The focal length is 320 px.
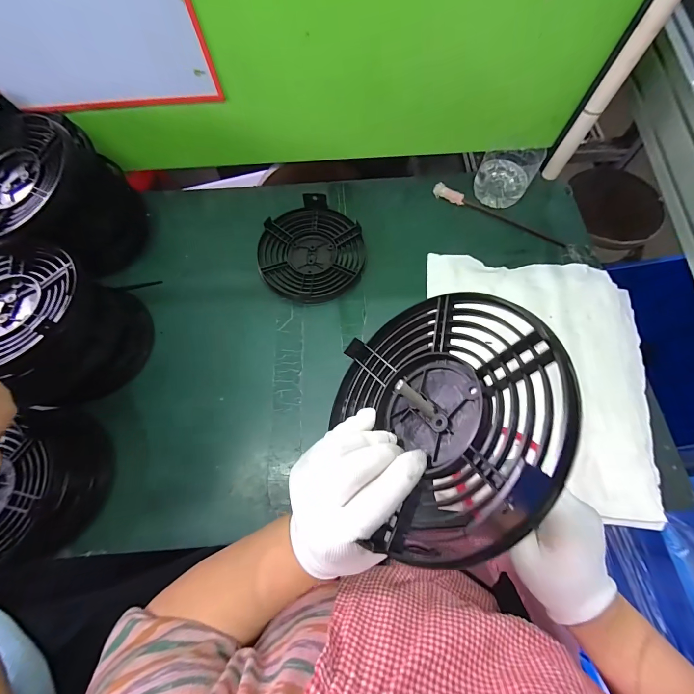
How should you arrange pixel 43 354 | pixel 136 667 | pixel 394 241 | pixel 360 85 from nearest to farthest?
1. pixel 136 667
2. pixel 43 354
3. pixel 394 241
4. pixel 360 85

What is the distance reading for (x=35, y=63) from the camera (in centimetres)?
41.8

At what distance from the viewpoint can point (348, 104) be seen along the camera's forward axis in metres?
0.69

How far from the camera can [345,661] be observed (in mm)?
211

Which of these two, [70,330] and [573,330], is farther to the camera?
[573,330]

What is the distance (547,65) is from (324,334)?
1.801 ft

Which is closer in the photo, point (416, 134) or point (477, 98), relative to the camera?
point (477, 98)

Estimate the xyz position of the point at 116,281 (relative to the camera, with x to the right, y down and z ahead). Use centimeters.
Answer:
(-36.2, -10.2, 50.8)

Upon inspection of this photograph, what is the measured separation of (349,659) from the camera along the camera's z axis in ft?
0.70

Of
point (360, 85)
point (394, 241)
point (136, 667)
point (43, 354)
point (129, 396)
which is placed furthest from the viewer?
point (360, 85)

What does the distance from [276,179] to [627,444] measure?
88.6 cm

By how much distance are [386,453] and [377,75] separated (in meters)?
0.76

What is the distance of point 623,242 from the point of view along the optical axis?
96.5cm

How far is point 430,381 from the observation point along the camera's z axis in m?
0.25

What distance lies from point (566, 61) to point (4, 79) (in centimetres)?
78.2

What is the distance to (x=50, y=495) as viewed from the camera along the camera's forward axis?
0.37 m

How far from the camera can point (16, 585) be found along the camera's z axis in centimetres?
34.7

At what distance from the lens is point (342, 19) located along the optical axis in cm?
58.9

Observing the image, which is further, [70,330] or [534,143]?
[534,143]

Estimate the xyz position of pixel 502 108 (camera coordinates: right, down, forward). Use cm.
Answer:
(28.6, -43.7, 59.4)

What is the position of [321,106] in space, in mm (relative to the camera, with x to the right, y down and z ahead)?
(-54, -513, 690)

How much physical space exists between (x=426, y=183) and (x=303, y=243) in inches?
10.41
